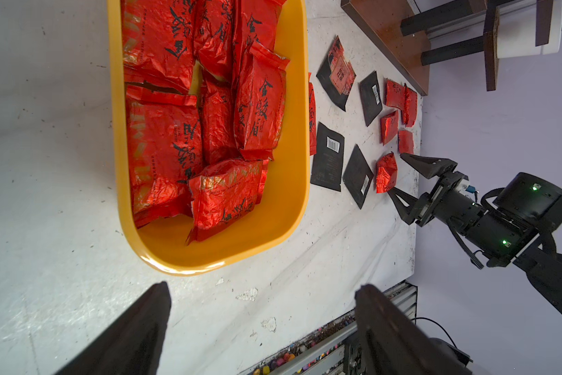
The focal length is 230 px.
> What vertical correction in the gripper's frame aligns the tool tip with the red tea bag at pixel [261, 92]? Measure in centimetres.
4.9 centimetres up.
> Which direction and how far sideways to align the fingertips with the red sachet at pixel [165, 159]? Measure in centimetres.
7.7 centimetres left.
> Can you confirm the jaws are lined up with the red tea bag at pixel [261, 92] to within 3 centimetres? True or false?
False.
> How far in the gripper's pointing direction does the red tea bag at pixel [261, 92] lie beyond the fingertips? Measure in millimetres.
150 millimetres.
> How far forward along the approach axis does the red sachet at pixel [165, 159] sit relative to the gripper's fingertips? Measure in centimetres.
9.8 centimetres.
